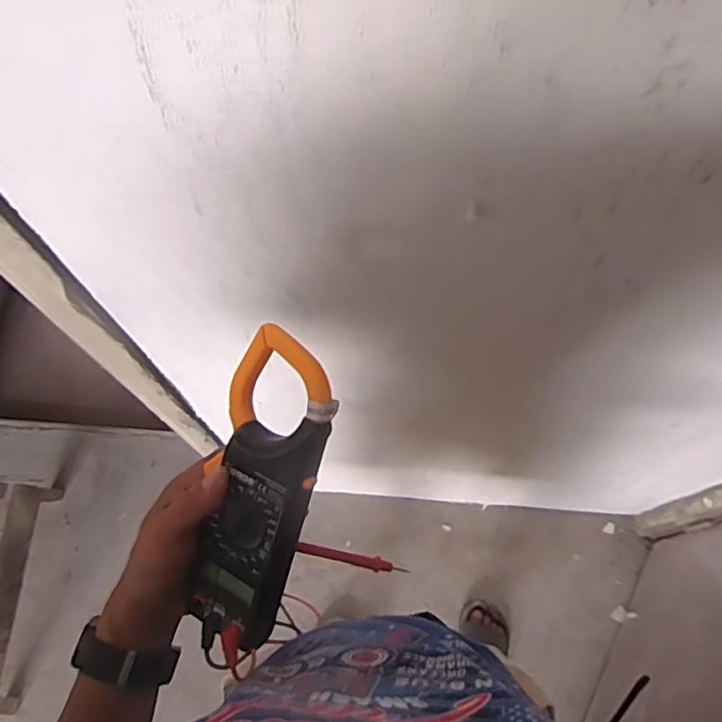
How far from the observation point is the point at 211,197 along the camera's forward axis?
0.478m

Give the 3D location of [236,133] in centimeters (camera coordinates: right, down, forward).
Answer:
(-8.2, -14.9, 40.7)

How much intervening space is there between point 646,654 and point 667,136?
1.172 metres

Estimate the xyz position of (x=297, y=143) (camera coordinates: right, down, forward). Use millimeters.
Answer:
(-42, -144, 412)

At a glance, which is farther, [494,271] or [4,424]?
[4,424]

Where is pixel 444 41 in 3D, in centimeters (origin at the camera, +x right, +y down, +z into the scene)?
(4.4, -17.0, 33.1)

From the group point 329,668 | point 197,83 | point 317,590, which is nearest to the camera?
point 197,83

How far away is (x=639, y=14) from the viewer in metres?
0.310

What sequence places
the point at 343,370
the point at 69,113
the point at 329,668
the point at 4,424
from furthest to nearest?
the point at 4,424 → the point at 343,370 → the point at 329,668 → the point at 69,113

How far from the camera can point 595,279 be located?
55.7cm

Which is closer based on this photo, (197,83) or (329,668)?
(197,83)

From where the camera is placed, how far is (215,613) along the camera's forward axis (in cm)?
45.5

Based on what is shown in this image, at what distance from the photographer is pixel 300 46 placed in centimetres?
34.1

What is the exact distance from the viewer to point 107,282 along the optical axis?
2.031 feet

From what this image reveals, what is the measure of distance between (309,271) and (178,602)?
0.973 feet

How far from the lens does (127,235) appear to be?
0.542m

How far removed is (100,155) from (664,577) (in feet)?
4.511

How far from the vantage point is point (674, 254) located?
1.684 feet

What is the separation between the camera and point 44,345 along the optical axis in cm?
169.7

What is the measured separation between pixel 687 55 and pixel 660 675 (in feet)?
3.958

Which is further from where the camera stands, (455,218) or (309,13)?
(455,218)

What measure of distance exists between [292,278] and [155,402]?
17.80 inches

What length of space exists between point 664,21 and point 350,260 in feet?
0.957
